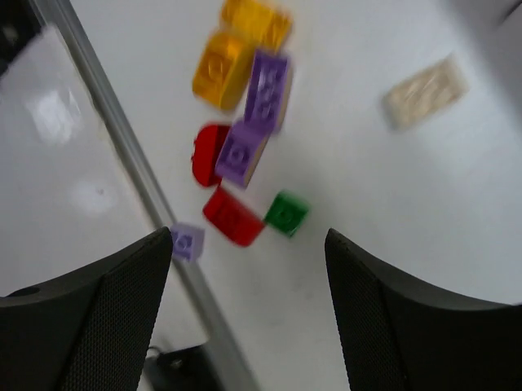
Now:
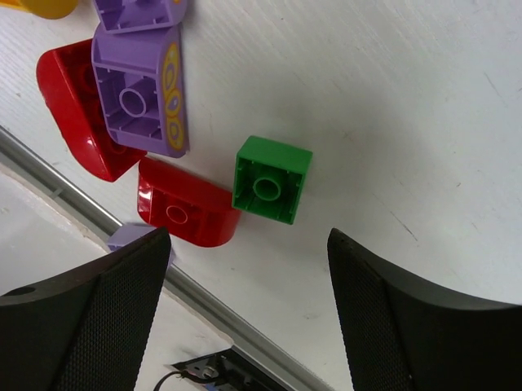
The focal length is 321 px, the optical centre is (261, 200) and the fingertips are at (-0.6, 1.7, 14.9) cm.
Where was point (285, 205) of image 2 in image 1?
[290, 228]
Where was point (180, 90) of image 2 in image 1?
[258, 158]
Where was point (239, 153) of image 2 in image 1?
[276, 195]
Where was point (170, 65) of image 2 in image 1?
[261, 147]
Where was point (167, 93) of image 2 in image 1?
[254, 157]
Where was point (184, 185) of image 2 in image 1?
[239, 204]
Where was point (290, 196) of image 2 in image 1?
[294, 223]
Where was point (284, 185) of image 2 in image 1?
[293, 217]
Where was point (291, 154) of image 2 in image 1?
[302, 202]
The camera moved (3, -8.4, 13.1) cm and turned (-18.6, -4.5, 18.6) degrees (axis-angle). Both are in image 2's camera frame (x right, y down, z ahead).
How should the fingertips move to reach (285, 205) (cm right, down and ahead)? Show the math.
In image 1: (290, 228)
Lens distortion: small
Without the rotation = (290, 228) rotated by (18.6, 4.5, -18.6) degrees = (307, 108)
Shift in y = 108 - 205 = -97 px
Pixels from centre = 108 - 200 = -92 px
Depth = (focal length * move down - pixels from centre * move ahead) / shift = (321 * (-8.4) - (-92) * 13.1) / (-97) = (-2696.4 - (-1205.2)) / (-97) = -1491.2 / (-97) = 15.4 cm
Right of the camera = (x - centre x) * depth / focal length = (285 - 261) * 15.4 / 321 = 1.2 cm
Down from the camera = (y - centre y) * depth / focal length = (205 - 200) * 15.4 / 321 = 0.2 cm
Offset = (right, down, depth) - fingertips = (1.2, 0.2, 15.4) - (-0.6, 1.7, 14.9) = (1.8, -1.5, 0.5) cm
Would closing now pinch that exact spot? maybe
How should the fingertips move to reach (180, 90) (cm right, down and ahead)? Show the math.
In image 1: (258, 158)
Lens distortion: small
Without the rotation = (258, 158) rotated by (18.6, 4.5, -18.6) degrees = (251, 44)
Shift in x = 251 - 180 = 71 px
Pixels from centre = 251 - 261 = -10 px
Depth = (focal length * move right - pixels from centre * move ahead) / shift = (321 * 3 - (-10) * 13.1) / 71 = (963 - (-131)) / 71 = 1094 / 71 = 15.4 cm
Right of the camera = (x - centre x) * depth / focal length = (180 - 261) * 15.4 / 321 = -3.9 cm
Down from the camera = (y - centre y) * depth / focal length = (90 - 200) * 15.4 / 321 = -5.3 cm
Offset = (right, down, depth) - fingertips = (-3.9, -5.3, 15.4) - (-0.6, 1.7, 14.9) = (-3.3, -7.0, 0.5) cm
Would closing now pinch that exact spot? no
